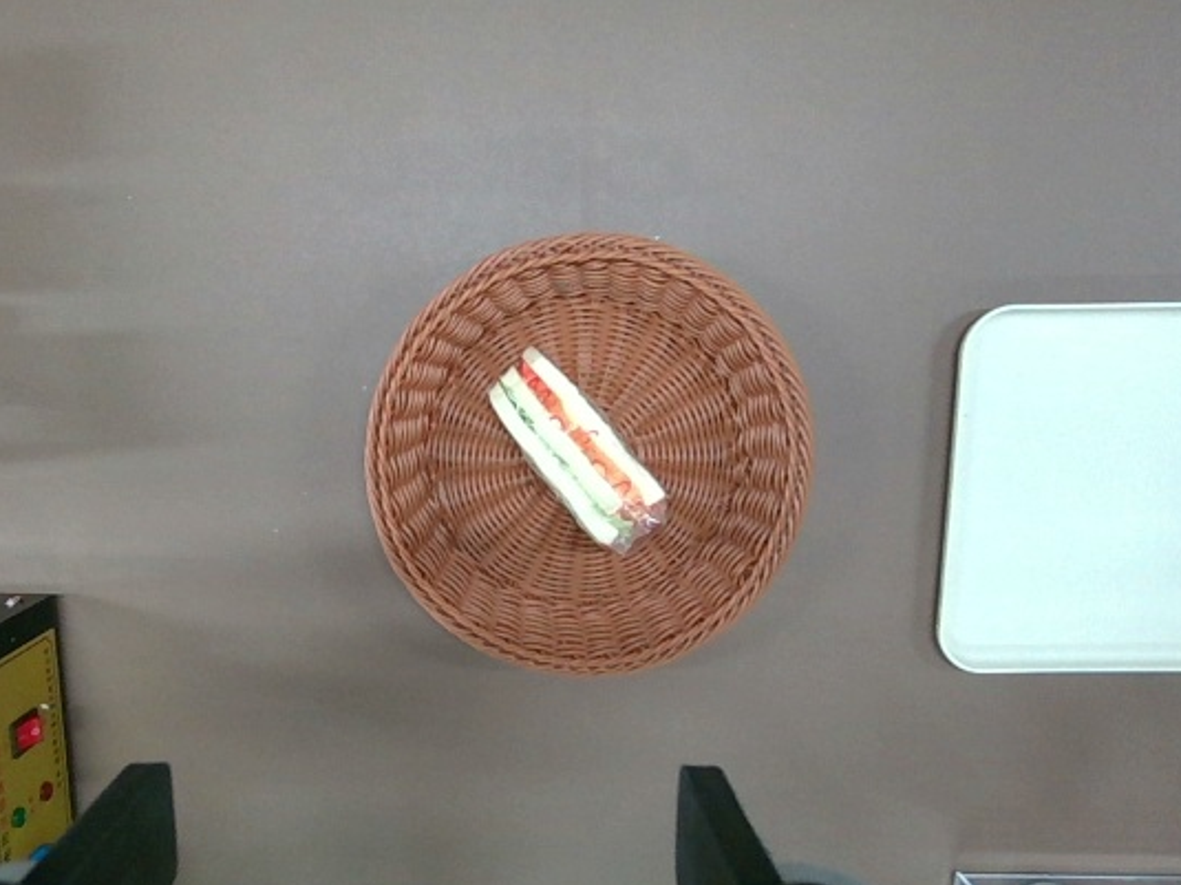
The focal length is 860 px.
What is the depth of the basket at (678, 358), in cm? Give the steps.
True size ≈ 29.0 cm
Edges: (367, 454), (811, 454)
Size in the image = 811 − 367 = 444 px
Depth = focal length × true size / size in the image = 860 × 29.0 / 444 = 56.2 cm
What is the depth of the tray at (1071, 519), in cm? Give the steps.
True size ≈ 26.4 cm
Edges: (1067, 307), (1067, 669)
Size in the image = 669 − 307 = 362 px
Depth = focal length × true size / size in the image = 860 × 26.4 / 362 = 62.7 cm
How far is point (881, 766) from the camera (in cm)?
65.4
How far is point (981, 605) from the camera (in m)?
0.627
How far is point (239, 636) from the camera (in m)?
0.651
